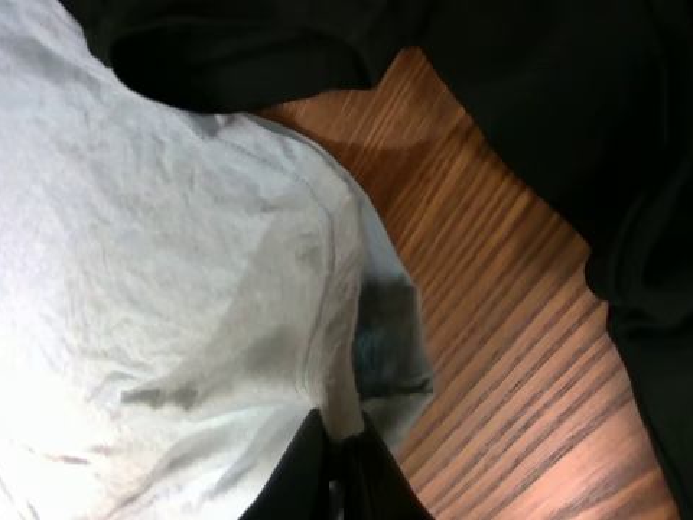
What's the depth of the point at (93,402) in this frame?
35.7 centimeters.
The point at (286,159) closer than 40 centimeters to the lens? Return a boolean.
True
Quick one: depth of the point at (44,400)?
39.6 centimeters.
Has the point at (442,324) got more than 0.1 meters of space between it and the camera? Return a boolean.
True
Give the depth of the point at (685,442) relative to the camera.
16.7 centimeters.
